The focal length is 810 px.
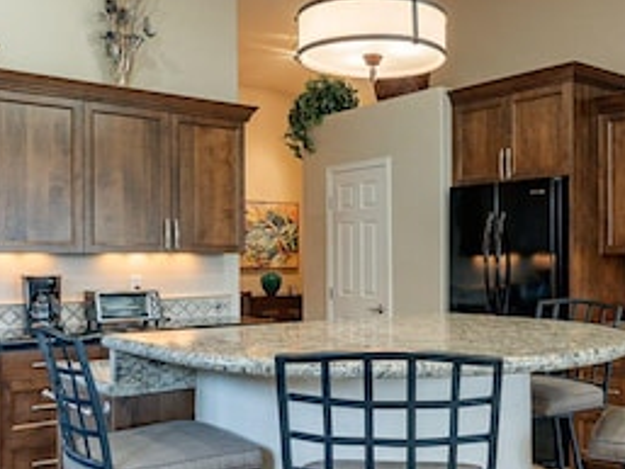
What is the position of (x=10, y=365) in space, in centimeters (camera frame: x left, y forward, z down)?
(150, 431, 67)

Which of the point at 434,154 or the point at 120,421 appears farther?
the point at 434,154

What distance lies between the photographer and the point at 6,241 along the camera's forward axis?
455 centimetres

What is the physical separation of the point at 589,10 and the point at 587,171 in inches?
49.7

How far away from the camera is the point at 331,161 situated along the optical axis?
274 inches

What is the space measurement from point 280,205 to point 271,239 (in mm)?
438

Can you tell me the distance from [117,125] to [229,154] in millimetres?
738

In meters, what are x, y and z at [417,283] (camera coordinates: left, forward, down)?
(-0.78, 5.88, 0.36)

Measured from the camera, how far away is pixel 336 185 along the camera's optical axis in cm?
692

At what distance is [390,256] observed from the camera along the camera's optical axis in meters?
6.17

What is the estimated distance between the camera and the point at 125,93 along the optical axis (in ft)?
16.1

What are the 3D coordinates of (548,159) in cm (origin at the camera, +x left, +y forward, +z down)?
(-149, 498, -48)

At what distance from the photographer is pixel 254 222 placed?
30.7 feet

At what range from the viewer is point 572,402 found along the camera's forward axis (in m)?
2.96

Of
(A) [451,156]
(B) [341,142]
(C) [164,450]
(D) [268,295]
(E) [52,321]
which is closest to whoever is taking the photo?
(C) [164,450]

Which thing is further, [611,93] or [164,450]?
[611,93]

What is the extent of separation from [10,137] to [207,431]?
2598 millimetres

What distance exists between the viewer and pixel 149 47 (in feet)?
17.4

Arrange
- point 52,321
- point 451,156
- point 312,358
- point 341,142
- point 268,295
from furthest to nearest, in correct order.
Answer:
point 268,295, point 341,142, point 451,156, point 52,321, point 312,358

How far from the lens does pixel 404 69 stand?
339 cm

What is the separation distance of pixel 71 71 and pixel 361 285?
268 cm

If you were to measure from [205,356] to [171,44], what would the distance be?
3565 mm

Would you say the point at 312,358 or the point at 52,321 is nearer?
the point at 312,358
